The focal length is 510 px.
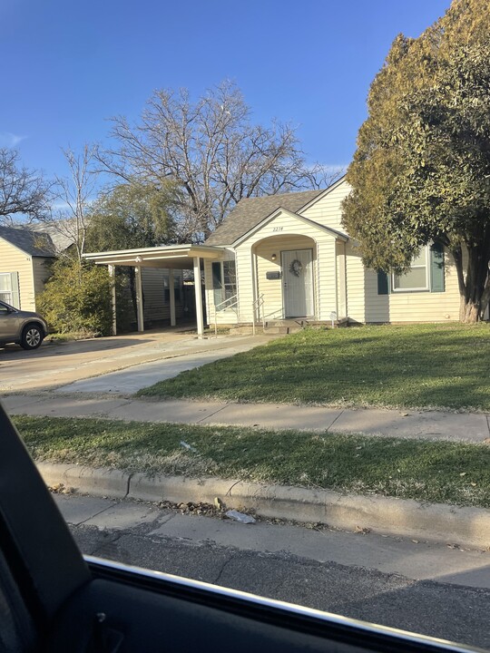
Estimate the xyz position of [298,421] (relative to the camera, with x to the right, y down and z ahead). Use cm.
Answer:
(64, 115, 622)

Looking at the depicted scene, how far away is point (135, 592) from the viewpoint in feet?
4.18

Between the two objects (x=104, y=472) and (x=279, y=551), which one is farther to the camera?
(x=104, y=472)

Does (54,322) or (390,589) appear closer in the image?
(390,589)

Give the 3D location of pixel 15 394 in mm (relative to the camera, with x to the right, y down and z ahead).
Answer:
(-3899, 1166, 8742)

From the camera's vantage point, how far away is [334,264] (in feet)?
52.7

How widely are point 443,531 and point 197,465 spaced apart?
7.26 ft

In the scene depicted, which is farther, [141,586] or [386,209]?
[386,209]

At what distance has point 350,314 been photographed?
17.3 m

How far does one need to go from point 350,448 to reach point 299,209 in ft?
46.8

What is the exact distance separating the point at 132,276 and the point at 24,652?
921 inches

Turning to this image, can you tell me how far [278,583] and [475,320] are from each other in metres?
13.2

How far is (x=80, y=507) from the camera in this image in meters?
4.53

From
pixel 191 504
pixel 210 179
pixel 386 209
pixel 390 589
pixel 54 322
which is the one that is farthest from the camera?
pixel 210 179

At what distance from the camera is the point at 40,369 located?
11523 mm

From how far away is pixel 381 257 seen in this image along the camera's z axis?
14.2 metres

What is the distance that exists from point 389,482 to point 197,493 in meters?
1.65

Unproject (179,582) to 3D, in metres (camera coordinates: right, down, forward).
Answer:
(-0.17, 0.66, 1.33)

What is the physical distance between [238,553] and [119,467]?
1.85 m

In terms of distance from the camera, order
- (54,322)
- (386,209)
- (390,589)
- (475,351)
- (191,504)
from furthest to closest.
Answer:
(54,322), (386,209), (475,351), (191,504), (390,589)

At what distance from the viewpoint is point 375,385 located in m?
7.56

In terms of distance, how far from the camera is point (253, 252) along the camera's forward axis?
17.3 meters

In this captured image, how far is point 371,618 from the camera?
2781 mm
